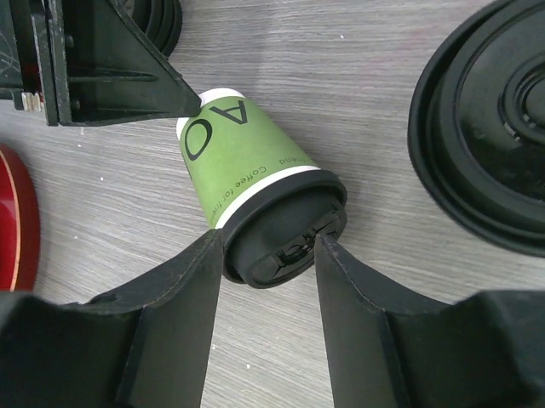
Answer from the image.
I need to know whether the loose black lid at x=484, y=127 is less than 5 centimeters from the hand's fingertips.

nope

